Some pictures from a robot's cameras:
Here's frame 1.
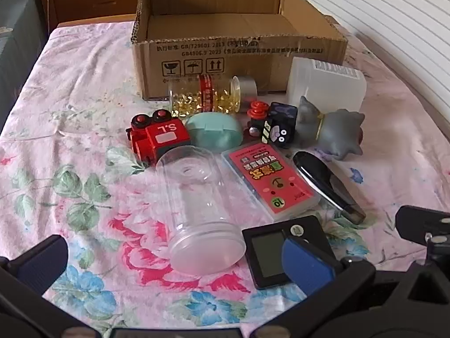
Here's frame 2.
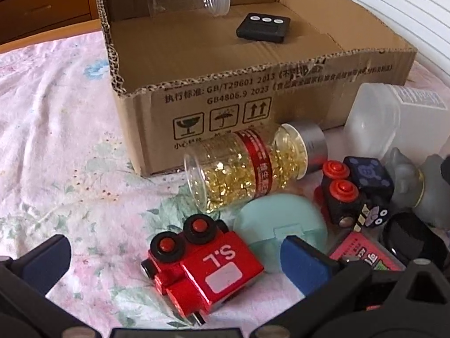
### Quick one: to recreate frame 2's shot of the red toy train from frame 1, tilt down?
No.

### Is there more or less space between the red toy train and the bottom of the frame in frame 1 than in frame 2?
More.

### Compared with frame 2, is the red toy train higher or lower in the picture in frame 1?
Higher.

